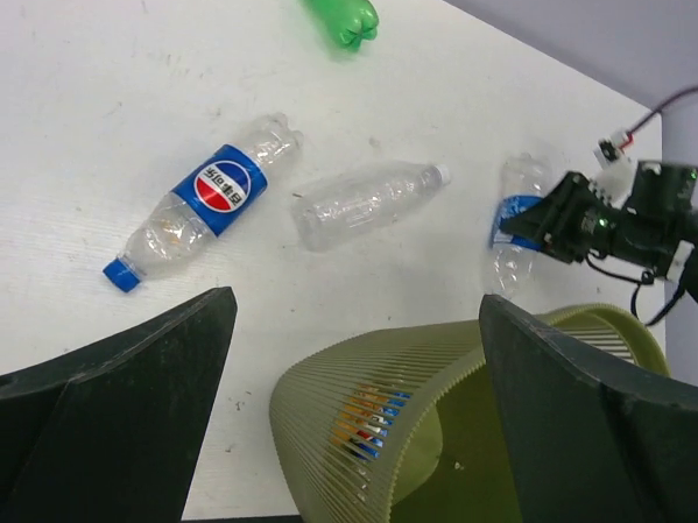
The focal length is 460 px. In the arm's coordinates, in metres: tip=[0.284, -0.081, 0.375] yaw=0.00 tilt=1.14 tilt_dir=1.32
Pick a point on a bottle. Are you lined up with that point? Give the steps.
Bottle: at (205, 203)
Where the gripper would land if lowered straight down: (201, 322)
Offset right in the picture: about -0.012 m
Offset up in the picture: about 0.108 m
Picture right, in the arm's axes = (cos(yaw), sin(yaw)) = (cos(0.00), sin(0.00)) = (1.000, 0.000)
Picture up, in the arm's axes = (-sin(yaw), cos(yaw)) = (0.000, 1.000)
Move = offset right * picture right + offset up * picture up = -0.012 * (1.000, 0.000) + 0.108 * (0.000, 1.000) = (-0.012, 0.108) m
New position = tip + move = (0.284, -0.081) + (-0.012, 0.108) = (0.272, 0.027) m
Distance to move = sqrt((-0.012)^2 + 0.108^2) = 0.109 m
Lined up (within 0.02 m)? 0.109 >= 0.02, so no
